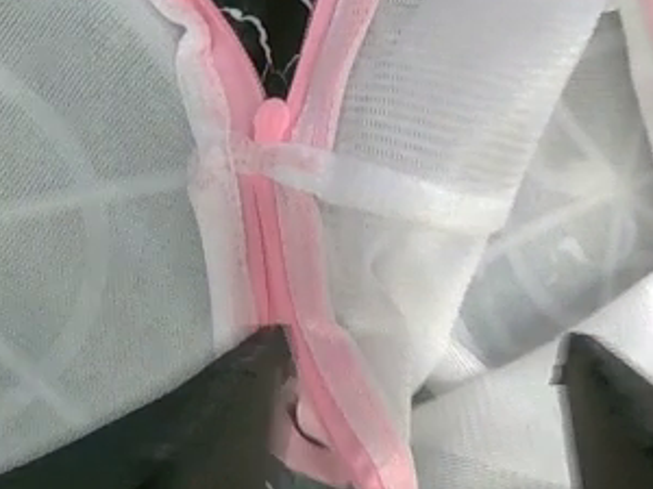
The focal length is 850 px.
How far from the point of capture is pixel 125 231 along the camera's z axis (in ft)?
0.68

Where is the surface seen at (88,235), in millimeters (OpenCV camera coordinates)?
(-54, -2, 204)

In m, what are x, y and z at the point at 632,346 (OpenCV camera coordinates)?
(0.087, 0.029, 0.233)

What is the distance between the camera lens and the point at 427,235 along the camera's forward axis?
7.08 inches

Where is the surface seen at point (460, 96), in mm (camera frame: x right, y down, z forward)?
(29, -31, 178)

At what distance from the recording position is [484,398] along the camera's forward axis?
0.22m

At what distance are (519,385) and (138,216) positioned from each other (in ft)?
0.35

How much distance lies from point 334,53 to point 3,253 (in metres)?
0.09

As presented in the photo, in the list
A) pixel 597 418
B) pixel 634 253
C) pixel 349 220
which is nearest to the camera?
pixel 597 418

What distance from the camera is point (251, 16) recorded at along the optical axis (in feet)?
0.68

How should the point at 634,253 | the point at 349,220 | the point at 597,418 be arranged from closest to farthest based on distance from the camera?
1. the point at 597,418
2. the point at 349,220
3. the point at 634,253

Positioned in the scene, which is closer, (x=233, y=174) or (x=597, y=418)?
(x=597, y=418)

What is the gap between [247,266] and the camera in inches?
7.17

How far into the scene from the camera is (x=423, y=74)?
180mm

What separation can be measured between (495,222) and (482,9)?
0.05 m

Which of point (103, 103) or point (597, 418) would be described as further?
point (103, 103)

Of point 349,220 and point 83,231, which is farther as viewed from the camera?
point 83,231

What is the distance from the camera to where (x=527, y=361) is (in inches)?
9.26

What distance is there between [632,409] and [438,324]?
9.0 cm

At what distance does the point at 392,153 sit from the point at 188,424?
8.9 centimetres

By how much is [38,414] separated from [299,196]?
0.08m

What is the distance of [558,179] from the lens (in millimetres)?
238

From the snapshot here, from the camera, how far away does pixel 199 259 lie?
21.1 centimetres
